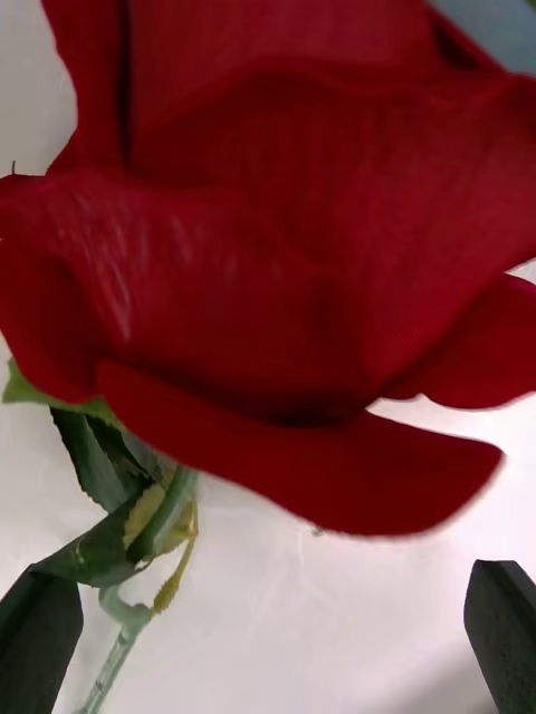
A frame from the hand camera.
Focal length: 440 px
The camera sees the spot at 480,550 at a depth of 14 cm.
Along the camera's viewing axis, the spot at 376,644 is 16 cm out.
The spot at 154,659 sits 15 cm from the camera.
